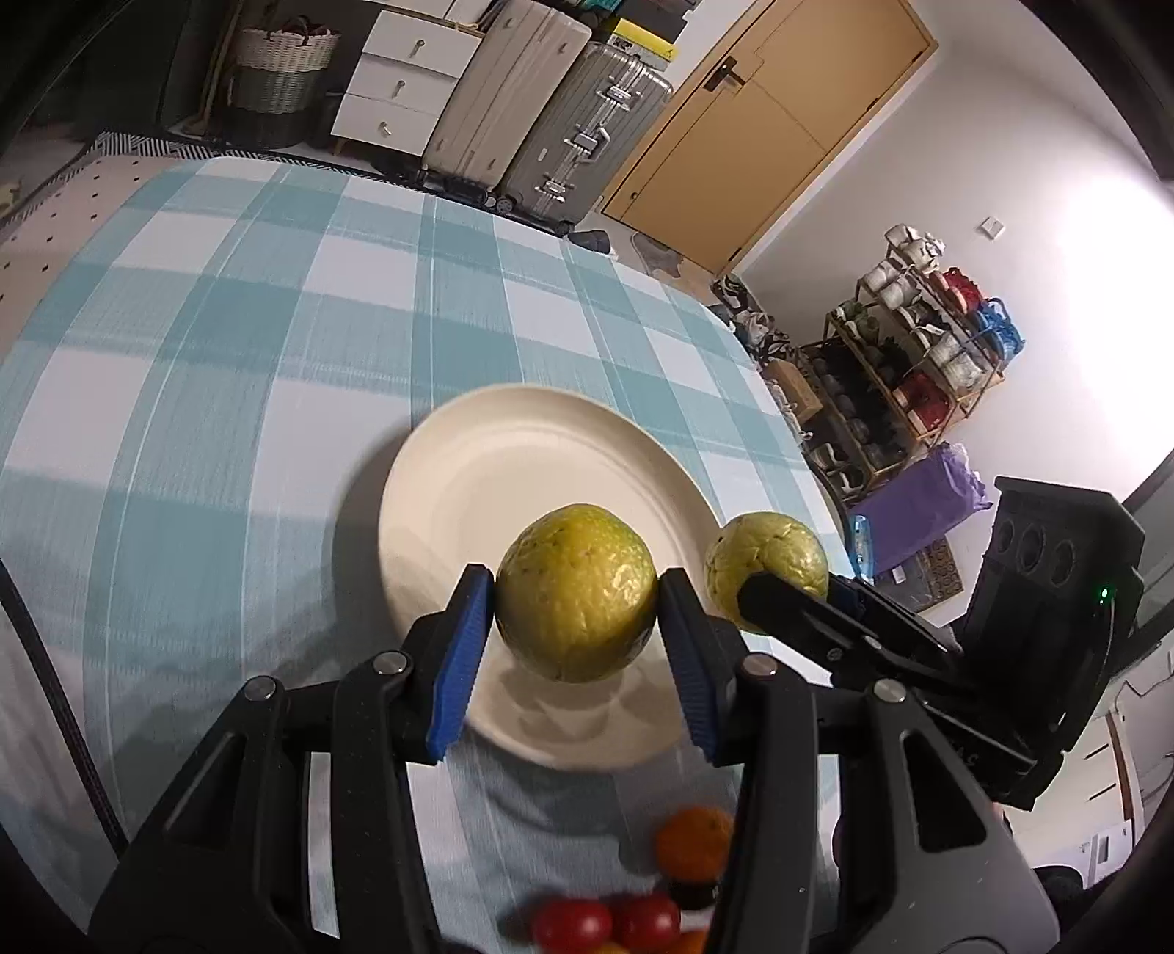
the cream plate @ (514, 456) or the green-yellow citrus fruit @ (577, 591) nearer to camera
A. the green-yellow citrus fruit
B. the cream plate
A. the green-yellow citrus fruit
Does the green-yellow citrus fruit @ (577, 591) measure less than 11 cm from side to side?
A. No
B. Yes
B. Yes
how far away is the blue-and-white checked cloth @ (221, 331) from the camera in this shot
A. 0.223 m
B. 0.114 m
A. 0.223 m
